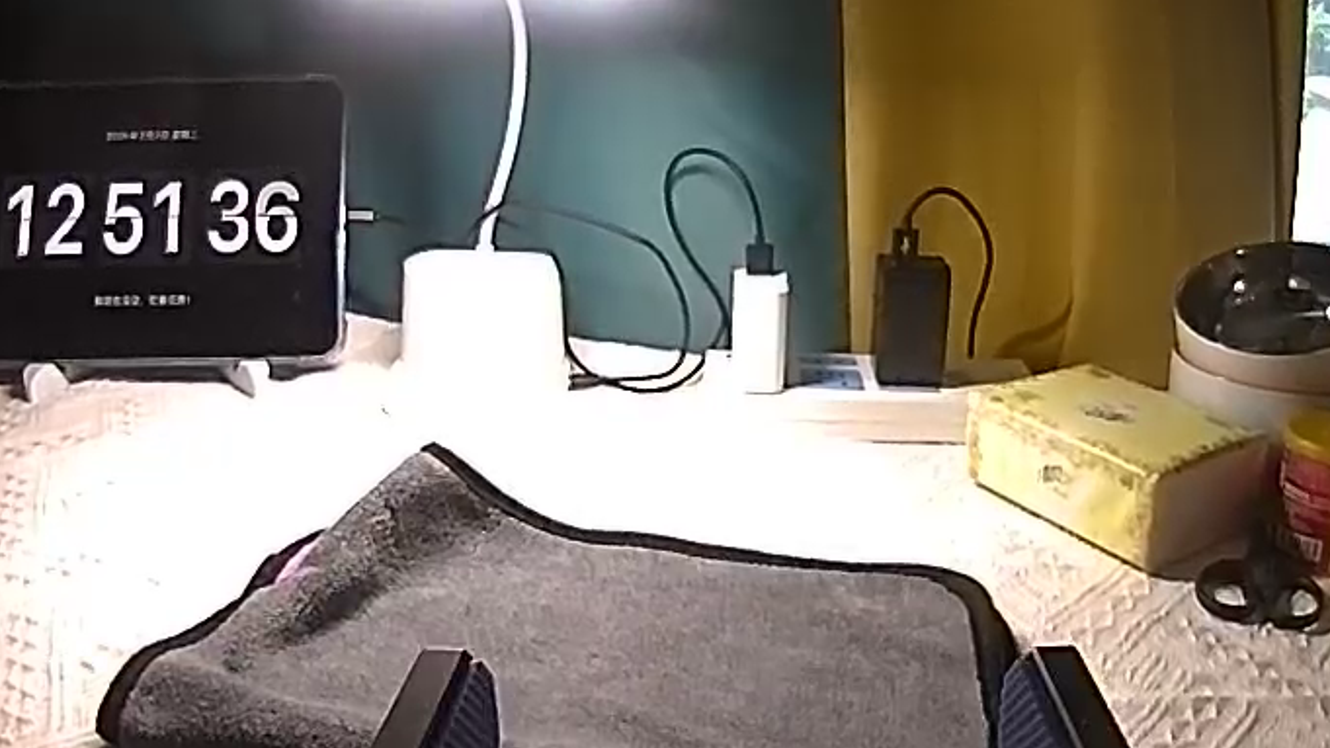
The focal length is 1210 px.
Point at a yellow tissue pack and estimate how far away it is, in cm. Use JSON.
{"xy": [1082, 448], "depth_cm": 53.0}
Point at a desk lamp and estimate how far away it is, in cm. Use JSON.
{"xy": [487, 317], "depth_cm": 67.1}
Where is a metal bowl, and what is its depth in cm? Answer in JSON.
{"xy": [1289, 317], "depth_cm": 59.3}
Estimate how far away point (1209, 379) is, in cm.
56.5
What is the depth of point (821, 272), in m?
0.725
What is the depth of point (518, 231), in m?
0.713
